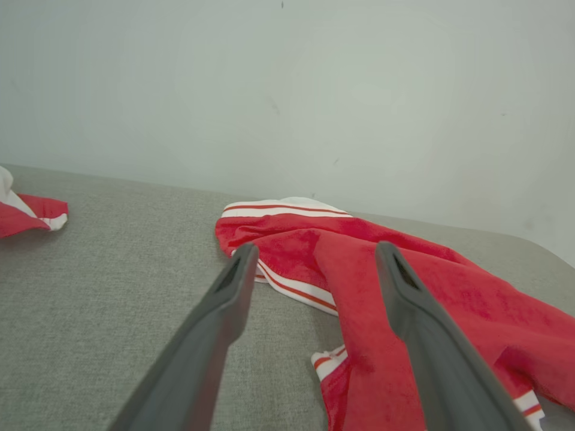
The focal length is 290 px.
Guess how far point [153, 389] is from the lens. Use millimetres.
58 millimetres.
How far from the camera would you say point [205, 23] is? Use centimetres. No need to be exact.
50 centimetres.
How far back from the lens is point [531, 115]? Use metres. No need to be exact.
0.67 metres.
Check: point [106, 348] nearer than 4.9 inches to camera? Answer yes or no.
No.
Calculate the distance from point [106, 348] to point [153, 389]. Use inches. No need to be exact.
5 inches.
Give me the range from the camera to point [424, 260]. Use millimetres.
222 millimetres.
